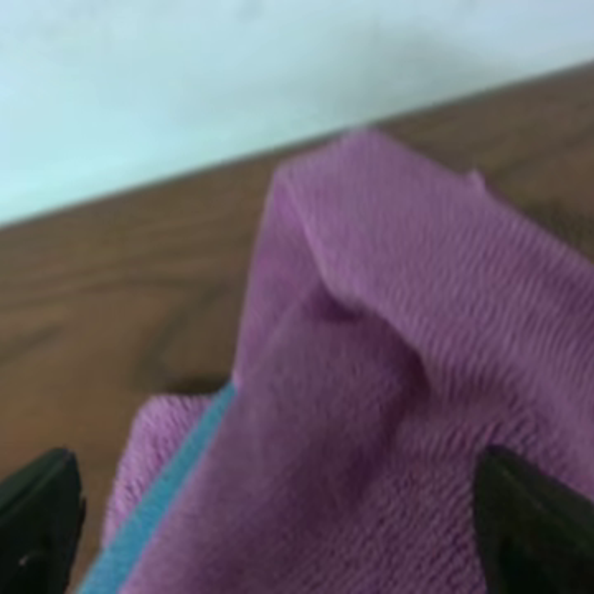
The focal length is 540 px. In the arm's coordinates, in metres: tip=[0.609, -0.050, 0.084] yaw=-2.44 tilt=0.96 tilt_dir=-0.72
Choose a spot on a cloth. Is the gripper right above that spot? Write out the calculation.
Cloth: pixel (441, 340)
Spot straight below the gripper: (299, 515)
Offset right in the image ≈ 0.036 m
Offset up in the image ≈ 0.035 m
Image right, in the arm's axes = (cos(yaw), sin(yaw)) = (cos(-2.44), sin(-2.44)) = (-0.764, -0.645)
Image up, in the arm's axes = (-sin(yaw), cos(yaw)) = (0.645, -0.764)
Move = offset right × image right + offset up × image up = 0.036 × (-0.764, -0.645) + 0.035 × (0.645, -0.764) = (-0.005, -0.050) m
New position = tip + move = (0.609, -0.050) + (-0.005, -0.050) = (0.604, -0.100) m
Distance to move = √((-0.005)² + (-0.050)²) = 0.050 m
Lined up (within 0.02 m)? 0.050 ≥ 0.02, so no
